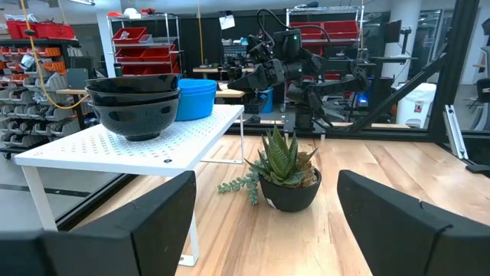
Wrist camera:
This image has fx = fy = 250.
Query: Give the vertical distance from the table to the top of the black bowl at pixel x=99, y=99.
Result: It reaches 21.3 centimetres.
